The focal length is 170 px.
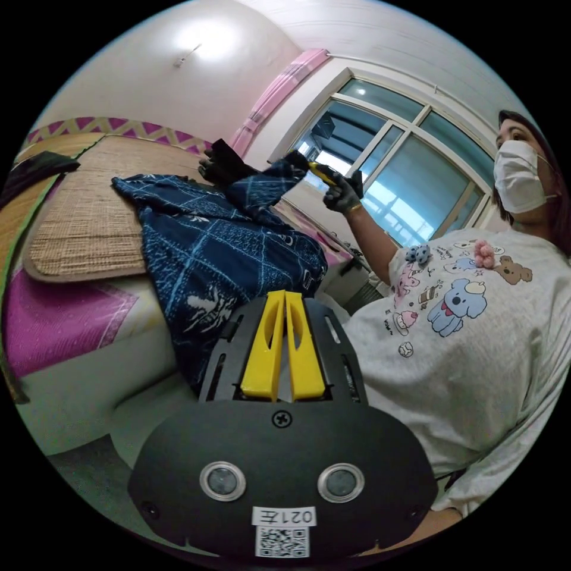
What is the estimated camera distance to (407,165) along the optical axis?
1.003 m

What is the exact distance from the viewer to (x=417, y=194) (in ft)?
3.459

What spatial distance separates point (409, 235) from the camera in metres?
1.187

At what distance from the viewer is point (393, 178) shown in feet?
3.633

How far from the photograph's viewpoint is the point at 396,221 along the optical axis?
121.0 centimetres

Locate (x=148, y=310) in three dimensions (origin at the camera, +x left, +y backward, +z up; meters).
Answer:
(0.139, -0.130, -0.020)

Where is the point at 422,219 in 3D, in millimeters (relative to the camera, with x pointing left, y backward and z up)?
(-1163, -1097, 620)

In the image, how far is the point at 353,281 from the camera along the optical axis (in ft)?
4.168

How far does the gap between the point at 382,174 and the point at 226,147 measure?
1.339 meters

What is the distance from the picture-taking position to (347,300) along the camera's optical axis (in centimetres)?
132.7

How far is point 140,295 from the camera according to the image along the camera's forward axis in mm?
128

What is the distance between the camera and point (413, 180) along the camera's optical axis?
1.030m

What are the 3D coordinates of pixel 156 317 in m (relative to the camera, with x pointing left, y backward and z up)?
(0.135, -0.137, -0.027)
